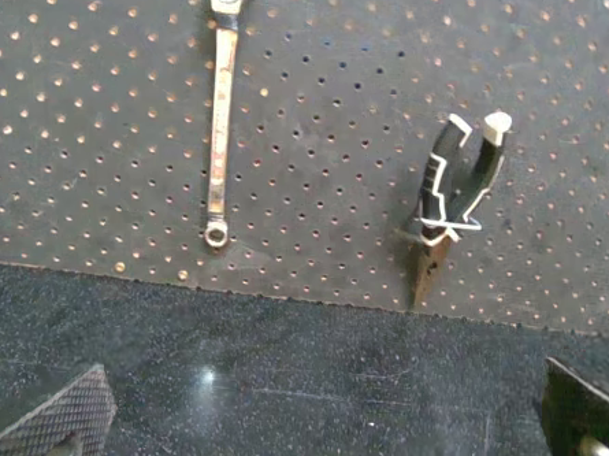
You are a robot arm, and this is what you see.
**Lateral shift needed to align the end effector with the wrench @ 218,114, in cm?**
8.3 centimeters left.

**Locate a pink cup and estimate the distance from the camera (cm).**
Not in frame.

